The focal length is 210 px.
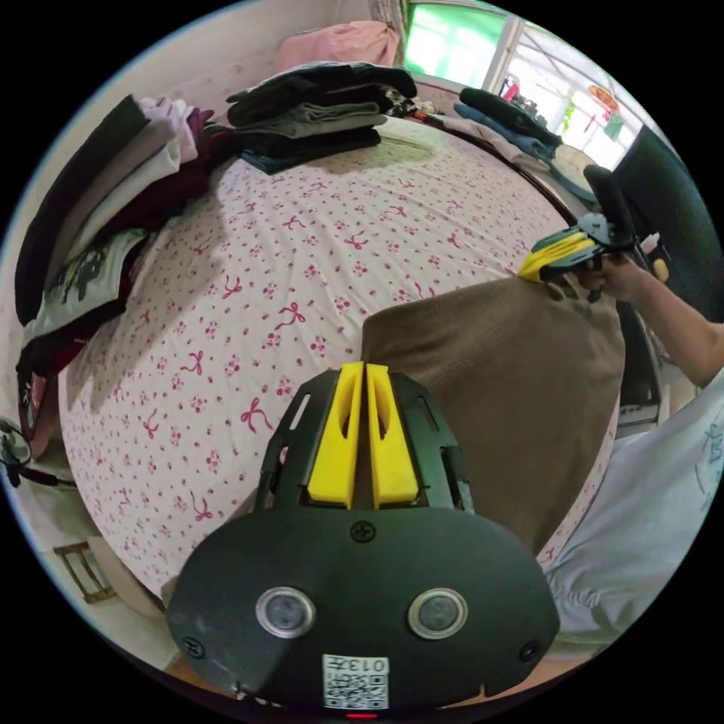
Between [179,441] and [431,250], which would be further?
[431,250]

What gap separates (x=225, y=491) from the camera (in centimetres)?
14.4

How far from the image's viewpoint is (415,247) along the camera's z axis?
0.22 metres

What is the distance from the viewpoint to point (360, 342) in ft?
0.61

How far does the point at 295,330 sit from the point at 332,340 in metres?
0.04

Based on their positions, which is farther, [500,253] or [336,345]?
[500,253]

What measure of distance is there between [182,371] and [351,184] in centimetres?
33.4

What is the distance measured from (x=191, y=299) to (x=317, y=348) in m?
0.17

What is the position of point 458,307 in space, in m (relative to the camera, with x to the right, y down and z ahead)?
(0.087, -0.056, 0.180)

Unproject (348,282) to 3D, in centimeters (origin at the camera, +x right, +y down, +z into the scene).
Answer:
(-1.6, -8.6, 20.2)

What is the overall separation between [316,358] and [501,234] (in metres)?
0.33

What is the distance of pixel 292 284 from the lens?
0.645 feet

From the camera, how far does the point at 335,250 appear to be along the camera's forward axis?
211mm

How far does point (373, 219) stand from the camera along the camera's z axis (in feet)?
0.75

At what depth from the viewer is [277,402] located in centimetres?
16.8

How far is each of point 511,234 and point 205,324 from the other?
446mm

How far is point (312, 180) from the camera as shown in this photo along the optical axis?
0.811ft

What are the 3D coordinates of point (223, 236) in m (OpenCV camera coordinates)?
(-0.186, -0.173, 0.210)

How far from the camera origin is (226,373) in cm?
17.0

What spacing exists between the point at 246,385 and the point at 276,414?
0.123ft
